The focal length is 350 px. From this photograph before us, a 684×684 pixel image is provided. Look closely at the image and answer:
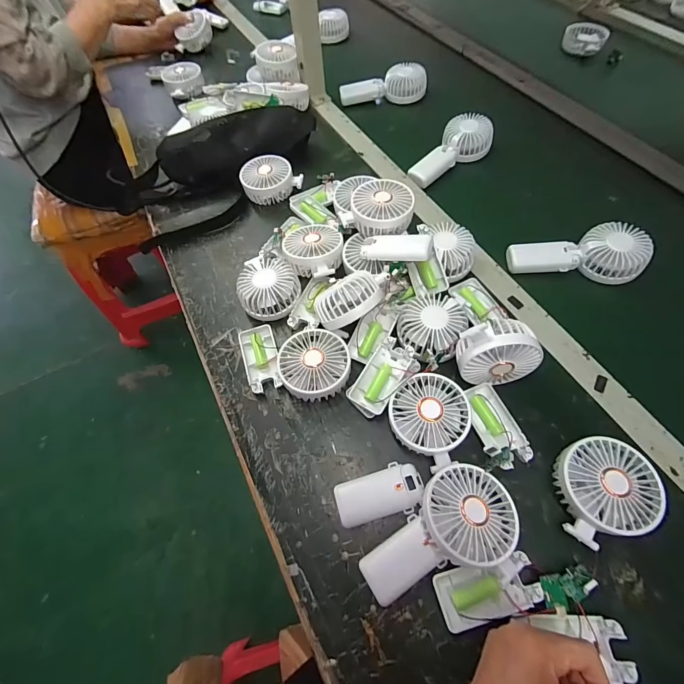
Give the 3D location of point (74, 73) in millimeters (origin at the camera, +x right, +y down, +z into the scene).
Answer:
(-562, -563, 741)

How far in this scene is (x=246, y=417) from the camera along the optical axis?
1.447ft

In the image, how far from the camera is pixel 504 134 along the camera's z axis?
65.2 cm

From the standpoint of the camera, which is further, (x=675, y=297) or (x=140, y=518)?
(x=140, y=518)

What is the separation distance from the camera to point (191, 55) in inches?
37.95

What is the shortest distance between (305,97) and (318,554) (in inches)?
33.34

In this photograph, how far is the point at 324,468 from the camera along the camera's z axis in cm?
40.6

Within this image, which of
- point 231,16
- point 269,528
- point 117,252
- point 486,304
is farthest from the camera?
point 117,252

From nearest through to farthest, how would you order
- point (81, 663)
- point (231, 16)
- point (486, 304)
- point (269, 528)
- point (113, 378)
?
point (269, 528) < point (486, 304) < point (81, 663) < point (231, 16) < point (113, 378)

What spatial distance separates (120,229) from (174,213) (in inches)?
20.38

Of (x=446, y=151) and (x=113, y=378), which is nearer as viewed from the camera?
(x=446, y=151)

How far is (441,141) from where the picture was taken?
2.239 feet

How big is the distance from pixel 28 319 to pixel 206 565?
1.351 m

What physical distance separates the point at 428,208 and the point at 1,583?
1.585 metres

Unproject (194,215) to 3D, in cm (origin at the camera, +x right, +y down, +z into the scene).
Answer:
(-26.1, -22.3, 62.5)

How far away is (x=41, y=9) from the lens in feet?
2.415

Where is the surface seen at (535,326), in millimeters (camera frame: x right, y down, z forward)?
(261, -20, 477)

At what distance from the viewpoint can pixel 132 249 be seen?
1530 mm

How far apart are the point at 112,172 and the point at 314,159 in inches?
14.93

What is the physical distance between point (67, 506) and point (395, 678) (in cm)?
127.6

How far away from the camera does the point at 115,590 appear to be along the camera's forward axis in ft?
3.392

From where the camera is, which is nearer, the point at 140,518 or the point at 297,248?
the point at 297,248

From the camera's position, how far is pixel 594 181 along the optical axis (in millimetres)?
630
